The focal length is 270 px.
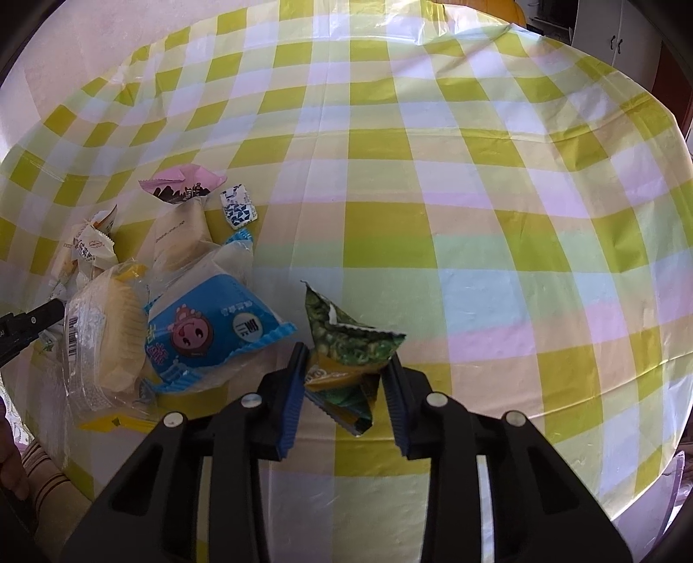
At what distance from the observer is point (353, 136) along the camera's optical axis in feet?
0.74

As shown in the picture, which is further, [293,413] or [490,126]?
[490,126]

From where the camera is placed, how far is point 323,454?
0.10 metres

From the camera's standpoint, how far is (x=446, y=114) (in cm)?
23.0

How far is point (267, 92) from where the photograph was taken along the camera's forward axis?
276mm

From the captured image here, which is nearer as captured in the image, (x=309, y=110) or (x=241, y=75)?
(x=309, y=110)

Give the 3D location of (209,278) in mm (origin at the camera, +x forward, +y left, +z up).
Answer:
(102, 57, 3)

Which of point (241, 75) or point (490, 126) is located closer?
point (490, 126)

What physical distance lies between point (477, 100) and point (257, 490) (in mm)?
367

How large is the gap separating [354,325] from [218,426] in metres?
0.06

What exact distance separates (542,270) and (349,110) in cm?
24.8

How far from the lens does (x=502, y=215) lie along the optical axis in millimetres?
171

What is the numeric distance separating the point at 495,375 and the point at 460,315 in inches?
1.53

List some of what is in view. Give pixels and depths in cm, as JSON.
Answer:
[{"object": "small blue-white sachet", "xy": [238, 210], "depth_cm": 16.3}, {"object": "green pea snack packet", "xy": [347, 342], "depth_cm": 9.5}, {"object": "pink packet", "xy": [182, 184], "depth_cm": 15.0}, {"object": "blue packet", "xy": [208, 331], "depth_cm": 9.1}]

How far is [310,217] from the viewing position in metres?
0.17

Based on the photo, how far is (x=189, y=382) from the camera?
9.3 cm

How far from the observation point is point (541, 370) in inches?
4.55

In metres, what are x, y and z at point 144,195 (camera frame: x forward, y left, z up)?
(0.212, 0.213, 0.096)
